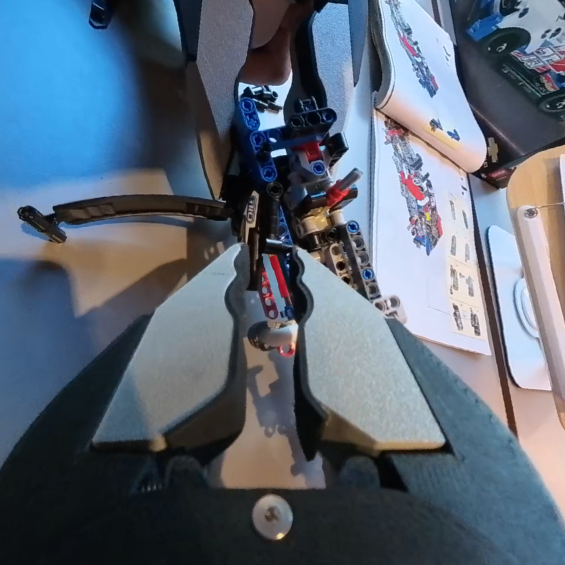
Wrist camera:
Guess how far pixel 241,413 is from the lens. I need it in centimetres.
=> 8.2 centimetres
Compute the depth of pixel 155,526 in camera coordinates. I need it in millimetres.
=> 48 millimetres
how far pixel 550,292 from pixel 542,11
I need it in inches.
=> 16.5 inches
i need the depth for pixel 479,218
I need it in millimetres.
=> 494 millimetres
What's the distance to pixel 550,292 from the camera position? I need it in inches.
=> 14.5 inches
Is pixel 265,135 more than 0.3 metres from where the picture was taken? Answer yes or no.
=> no
